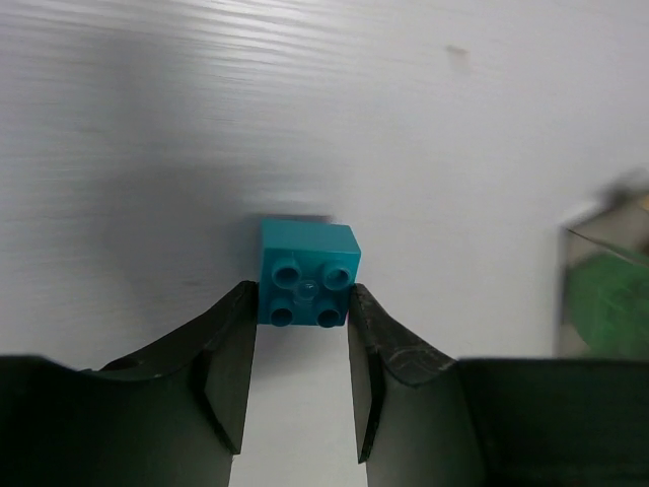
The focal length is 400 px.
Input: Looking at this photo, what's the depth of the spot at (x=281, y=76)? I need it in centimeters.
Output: It's roughly 12.5 cm from the lens.
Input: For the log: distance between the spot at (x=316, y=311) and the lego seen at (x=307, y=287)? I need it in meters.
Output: Looks like 0.009 m.
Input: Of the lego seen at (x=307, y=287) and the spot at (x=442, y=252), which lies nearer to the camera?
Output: The lego seen at (x=307, y=287) is closest.
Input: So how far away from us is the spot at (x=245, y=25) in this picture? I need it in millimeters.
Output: The camera is 115 mm from the spot at (x=245, y=25).
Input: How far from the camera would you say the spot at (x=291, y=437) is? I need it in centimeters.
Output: The depth is 20.2 cm.
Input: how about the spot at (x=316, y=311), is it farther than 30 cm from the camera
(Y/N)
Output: N.
